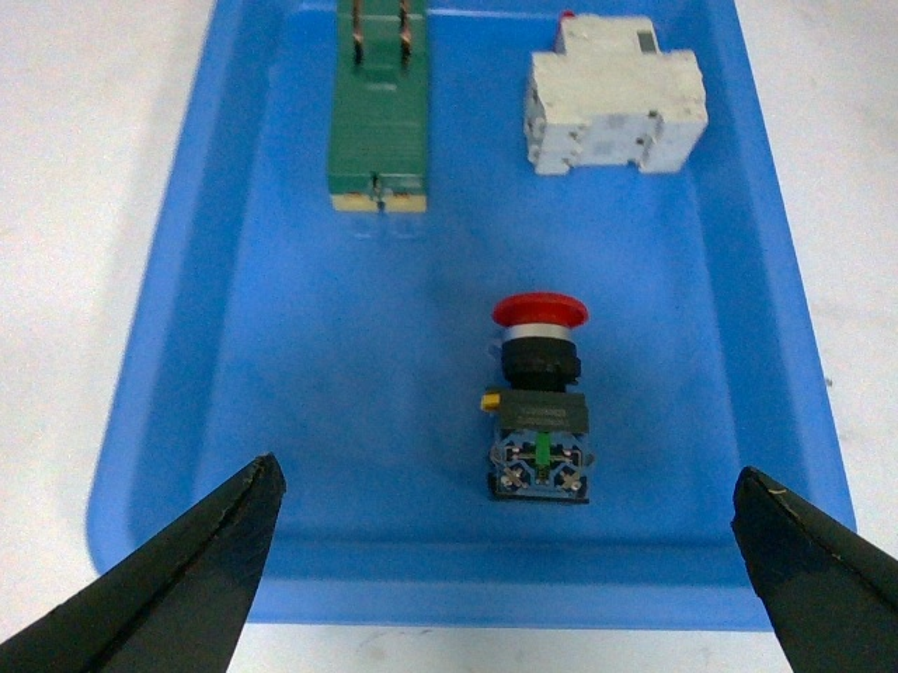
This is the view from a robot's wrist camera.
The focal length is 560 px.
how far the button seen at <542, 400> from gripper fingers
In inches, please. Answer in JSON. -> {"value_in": 4.1}
